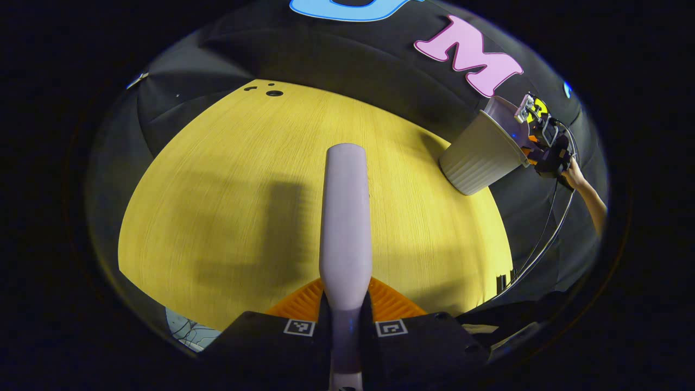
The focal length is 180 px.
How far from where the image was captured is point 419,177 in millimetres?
413

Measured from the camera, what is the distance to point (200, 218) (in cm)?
17.5

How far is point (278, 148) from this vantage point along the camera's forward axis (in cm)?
29.3

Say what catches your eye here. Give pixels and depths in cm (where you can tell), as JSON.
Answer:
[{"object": "yellow desktop", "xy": [233, 190], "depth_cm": 21.7}, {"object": "lilac broom handle", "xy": [345, 217], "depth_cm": 11.2}, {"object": "dustpan", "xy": [502, 114]}, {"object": "bin", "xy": [480, 155], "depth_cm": 36.9}]

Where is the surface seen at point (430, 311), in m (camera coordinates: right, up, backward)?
(0.146, -0.226, -0.218)

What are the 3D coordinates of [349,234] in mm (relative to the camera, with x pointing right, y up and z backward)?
(2, -26, -107)

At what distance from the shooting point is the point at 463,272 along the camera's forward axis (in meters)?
0.297

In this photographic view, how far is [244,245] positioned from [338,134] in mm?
329

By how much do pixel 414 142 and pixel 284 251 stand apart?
53.2 centimetres

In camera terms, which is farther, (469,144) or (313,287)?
(469,144)

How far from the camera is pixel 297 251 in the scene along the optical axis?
0.210 meters

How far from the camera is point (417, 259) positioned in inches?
10.77

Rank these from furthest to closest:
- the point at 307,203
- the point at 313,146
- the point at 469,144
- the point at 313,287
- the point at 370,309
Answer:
the point at 469,144 > the point at 313,146 > the point at 307,203 > the point at 313,287 > the point at 370,309

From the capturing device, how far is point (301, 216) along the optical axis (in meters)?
0.240

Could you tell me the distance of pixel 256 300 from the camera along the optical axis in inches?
6.01

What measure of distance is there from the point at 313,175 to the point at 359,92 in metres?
0.443

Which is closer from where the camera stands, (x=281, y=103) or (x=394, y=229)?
(x=394, y=229)

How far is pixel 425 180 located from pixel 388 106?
362 millimetres
